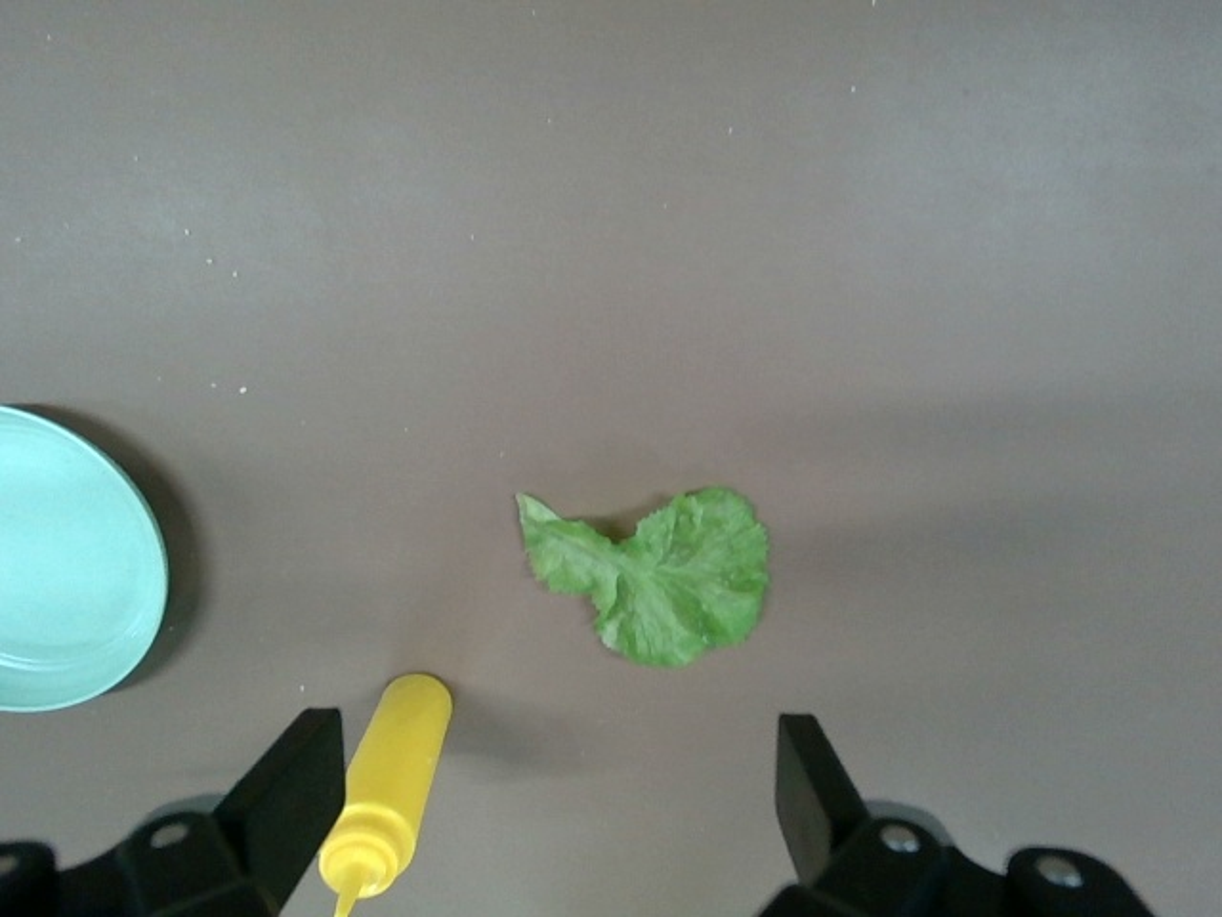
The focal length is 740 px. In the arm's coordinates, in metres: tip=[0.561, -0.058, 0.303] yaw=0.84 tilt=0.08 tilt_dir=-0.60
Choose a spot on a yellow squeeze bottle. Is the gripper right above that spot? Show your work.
Yellow squeeze bottle: pixel (371, 841)
Where the gripper would land: (588, 462)
Gap right in the picture ≈ -0.105 m
Gap up in the picture ≈ -0.157 m
Picture right, in the arm's axes = (cos(yaw), sin(yaw)) = (cos(0.84), sin(0.84)) = (0.667, 0.745)
Picture up, in the arm's axes = (-sin(yaw), cos(yaw)) = (-0.745, 0.667)
Move = gap right × picture right + gap up × picture up = -0.105 × (0.667, 0.745) + (-0.157) × (-0.745, 0.667) = (0.047, -0.183) m
New position = tip + move = (0.561, -0.058) + (0.047, -0.183) = (0.608, -0.241) m
Length of the move = √(0.047² + (-0.183)²) = 0.189 m
Lined up (within 0.02 m)? 0.189 ≥ 0.02, so no
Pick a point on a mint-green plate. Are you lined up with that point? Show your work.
Mint-green plate: pixel (83, 553)
Where the gripper would land: (588, 462)
Gap right in the picture ≈ -0.322 m
Gap up in the picture ≈ -0.054 m
Picture right, in the arm's axes = (cos(yaw), sin(yaw)) = (cos(0.84), sin(0.84)) = (0.667, 0.745)
Picture up, in the arm's axes = (-sin(yaw), cos(yaw)) = (-0.745, 0.667)
Move = gap right × picture right + gap up × picture up = -0.322 × (0.667, 0.745) + (-0.054) × (-0.745, 0.667) = (-0.175, -0.276) m
New position = tip + move = (0.561, -0.058) + (-0.175, -0.276) = (0.386, -0.334) m
Length of the move = √((-0.175)² + (-0.276)²) = 0.327 m
Lined up (within 0.02 m)? 0.327 ≥ 0.02, so no
